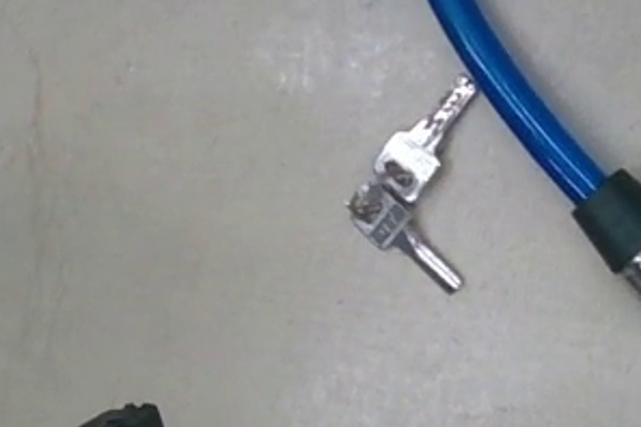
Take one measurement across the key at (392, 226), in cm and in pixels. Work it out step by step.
Real size ≈ 4.3 cm
Opposite edges: (355, 194), (460, 284)
Apparent size = √((460 − 355)² + (284 − 194)²) = 138 px
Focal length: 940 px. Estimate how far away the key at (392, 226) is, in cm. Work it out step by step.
Distance from the camera = focal length × real size ÷ apparent size = 940 × 4.3 ÷ 138 = 29.3 cm
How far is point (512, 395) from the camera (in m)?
0.293
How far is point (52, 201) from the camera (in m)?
0.337
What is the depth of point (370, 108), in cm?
29.1
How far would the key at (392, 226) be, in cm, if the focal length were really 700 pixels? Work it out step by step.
Distance from the camera = focal length × real size ÷ apparent size = 700 × 4.3 ÷ 138 = 21.8 cm
